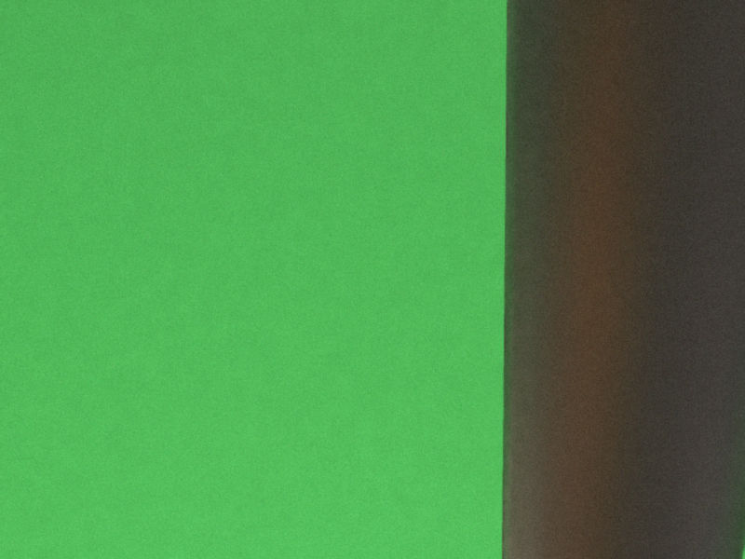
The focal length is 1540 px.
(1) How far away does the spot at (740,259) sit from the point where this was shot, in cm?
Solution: 37.5 cm.
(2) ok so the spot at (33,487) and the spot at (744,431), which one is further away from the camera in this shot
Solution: The spot at (33,487).
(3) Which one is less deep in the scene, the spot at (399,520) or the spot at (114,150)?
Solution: The spot at (399,520).
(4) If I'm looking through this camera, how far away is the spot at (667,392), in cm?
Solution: 39.9 cm.
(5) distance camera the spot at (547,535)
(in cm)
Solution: 45.2 cm.
